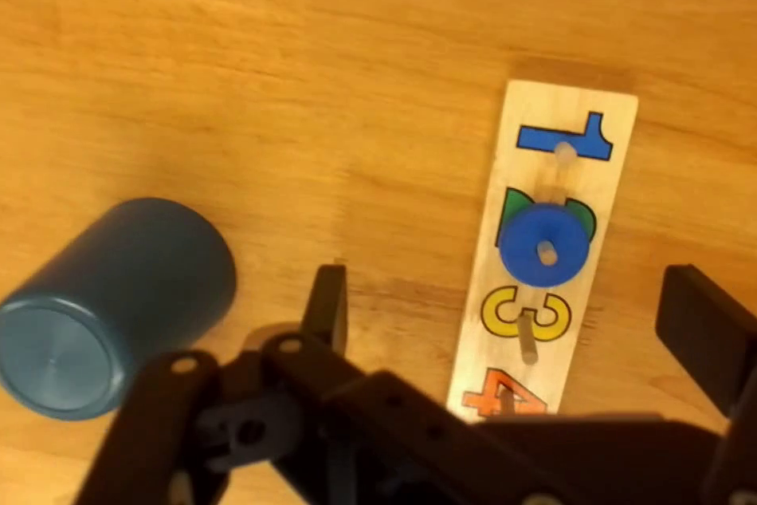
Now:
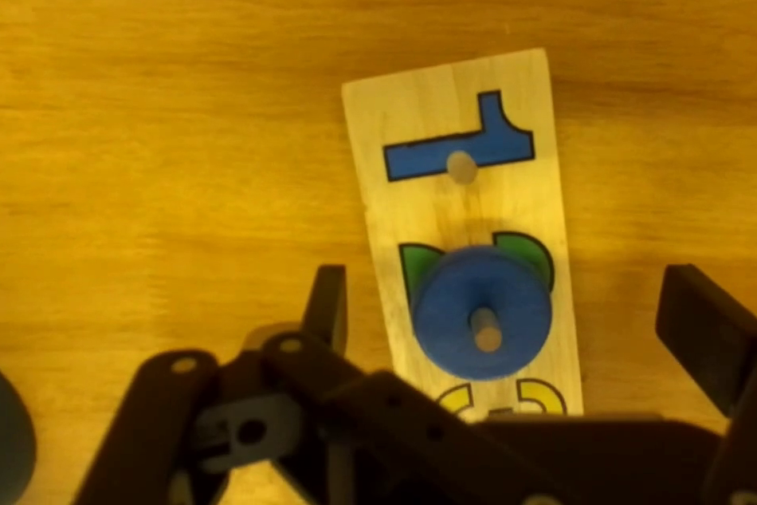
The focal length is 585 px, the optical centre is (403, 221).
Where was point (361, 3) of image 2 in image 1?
[510, 47]
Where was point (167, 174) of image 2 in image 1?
[363, 133]
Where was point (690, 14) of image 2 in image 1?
[718, 88]
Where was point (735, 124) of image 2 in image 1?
[733, 162]
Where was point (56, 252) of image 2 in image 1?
[280, 170]
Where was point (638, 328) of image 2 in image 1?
[645, 282]
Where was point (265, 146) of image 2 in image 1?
[429, 126]
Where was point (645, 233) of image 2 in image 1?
[662, 221]
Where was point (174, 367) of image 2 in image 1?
on the gripper
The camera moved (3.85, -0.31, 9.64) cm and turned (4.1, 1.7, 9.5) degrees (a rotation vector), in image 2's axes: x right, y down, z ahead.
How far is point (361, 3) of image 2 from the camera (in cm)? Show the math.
Same point in image 1: (510, 47)
Lens distortion: small
Corrected for the turn = (510, 47) rotated by (-4.1, -1.7, -9.5) degrees = (464, 79)
Disparity in x = 464 - 361 = 103 px
Pixels from centre = 464 - 403 = 61 px
Depth = (focal length · move right - pixels from centre · move ahead) / disparity = (585 · 3.85 - 61 · 9.64) / 103 = (2252.25 - 588.04) / 103 = 1664.21 / 103 = 16.2 cm
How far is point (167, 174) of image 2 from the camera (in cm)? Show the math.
Same point in image 1: (363, 133)
Lens distortion: small
Corrected for the turn = (363, 133) rotated by (-4.1, -1.7, -9.5) degrees = (335, 184)
Disparity in x = 335 - 167 = 168 px
Pixels from centre = 335 - 403 = -68 px
Depth = (focal length · move right - pixels from centre · move ahead) / disparity = (585 · 3.85 - (-68) · 9.64) / 168 = (2252.25 - (-655.52)) / 168 = 2907.77 / 168 = 17.3 cm
